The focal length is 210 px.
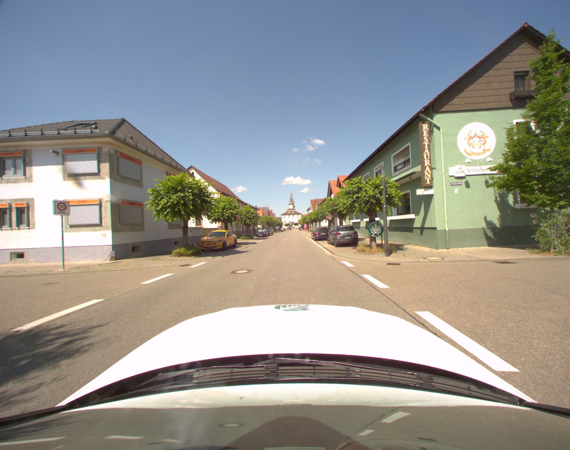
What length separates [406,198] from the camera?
17.2m

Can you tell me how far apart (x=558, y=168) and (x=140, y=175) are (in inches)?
843

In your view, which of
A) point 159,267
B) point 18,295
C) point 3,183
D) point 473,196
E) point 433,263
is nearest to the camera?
point 18,295

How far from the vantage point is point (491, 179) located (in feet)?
37.3

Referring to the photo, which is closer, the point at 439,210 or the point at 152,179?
the point at 439,210

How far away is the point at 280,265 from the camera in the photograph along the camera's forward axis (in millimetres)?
8604

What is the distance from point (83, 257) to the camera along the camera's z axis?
39.4ft

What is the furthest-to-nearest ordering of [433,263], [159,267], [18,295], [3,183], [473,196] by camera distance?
1. [3,183]
2. [473,196]
3. [159,267]
4. [433,263]
5. [18,295]

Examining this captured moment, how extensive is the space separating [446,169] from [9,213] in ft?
80.8

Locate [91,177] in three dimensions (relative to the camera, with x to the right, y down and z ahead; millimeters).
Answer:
(-11119, -2582, 12002)

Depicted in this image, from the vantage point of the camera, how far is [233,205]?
70.7ft

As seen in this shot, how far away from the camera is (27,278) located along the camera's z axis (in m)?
8.31

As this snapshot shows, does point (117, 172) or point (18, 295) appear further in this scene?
point (117, 172)

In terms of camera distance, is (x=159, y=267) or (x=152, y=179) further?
(x=152, y=179)

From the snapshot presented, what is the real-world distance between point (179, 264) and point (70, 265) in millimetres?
5889

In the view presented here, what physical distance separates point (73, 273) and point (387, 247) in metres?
14.2

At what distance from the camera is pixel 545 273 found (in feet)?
19.1

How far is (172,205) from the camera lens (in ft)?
39.6

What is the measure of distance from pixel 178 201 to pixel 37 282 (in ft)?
20.7

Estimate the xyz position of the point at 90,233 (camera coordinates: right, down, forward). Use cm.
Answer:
(-1114, 54, 1199)

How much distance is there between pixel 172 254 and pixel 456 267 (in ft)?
46.7

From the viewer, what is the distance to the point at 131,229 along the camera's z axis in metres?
13.5

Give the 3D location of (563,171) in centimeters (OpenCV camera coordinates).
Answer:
(1090, -206, 846)
